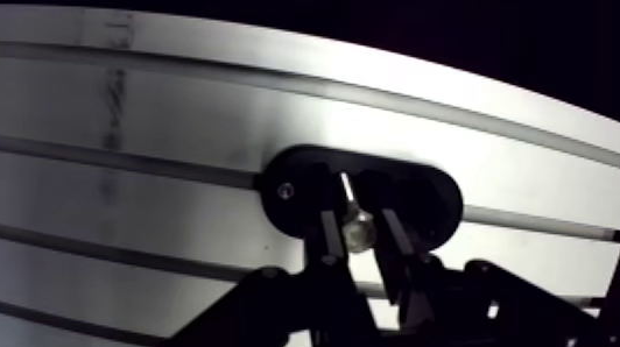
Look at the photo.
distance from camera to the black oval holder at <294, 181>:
20.8 cm
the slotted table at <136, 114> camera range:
20.2 cm
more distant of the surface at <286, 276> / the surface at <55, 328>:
the surface at <55, 328>
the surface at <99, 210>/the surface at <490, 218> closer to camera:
the surface at <99, 210>
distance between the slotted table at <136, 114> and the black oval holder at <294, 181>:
8.2 cm
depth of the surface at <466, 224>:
23.5 cm
